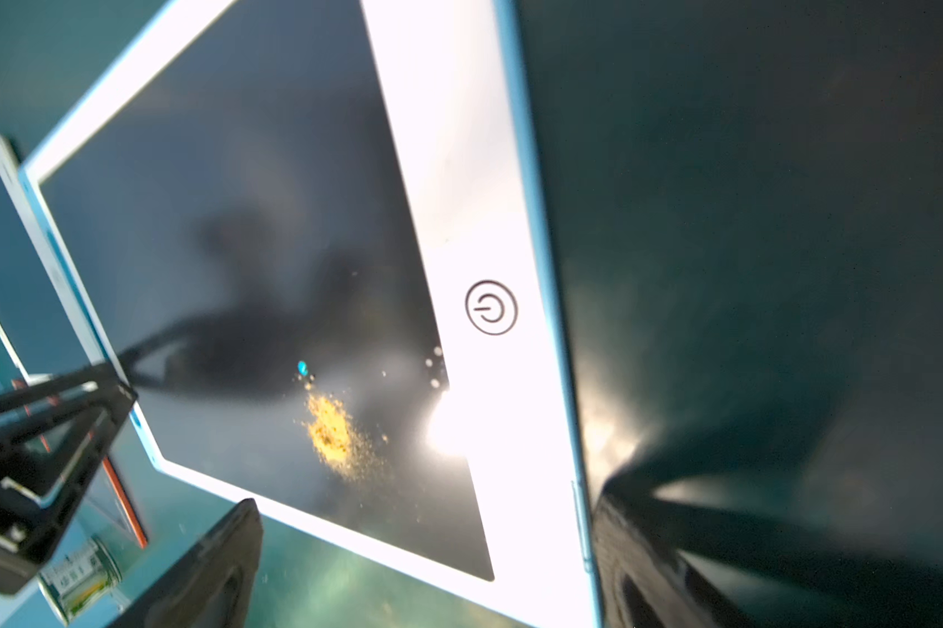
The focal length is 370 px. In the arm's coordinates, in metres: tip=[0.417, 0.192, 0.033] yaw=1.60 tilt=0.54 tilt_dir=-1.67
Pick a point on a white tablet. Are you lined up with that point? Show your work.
White tablet: pixel (283, 188)
Going straight down, the gripper lands at: (457, 471)
Error right in the image ≈ -0.061 m
Error up in the image ≈ 0.073 m
Image right, in the arm's axes = (cos(yaw), sin(yaw)) = (cos(1.60), sin(1.60)) = (-0.029, 1.000)
Image up, in the arm's axes = (-sin(yaw), cos(yaw)) = (-1.000, -0.029)
Move = error right · image right + error up · image up = -0.061 · (-0.029, 1.000) + 0.073 · (-1.000, -0.029) = (-0.071, -0.063) m
New position = tip + move = (0.417, 0.192) + (-0.071, -0.063) = (0.346, 0.129) m
Length of the move = √((-0.071)² + (-0.063)²) = 0.095 m
Lined up (within 0.02 m)? 0.095 ≥ 0.02, so no
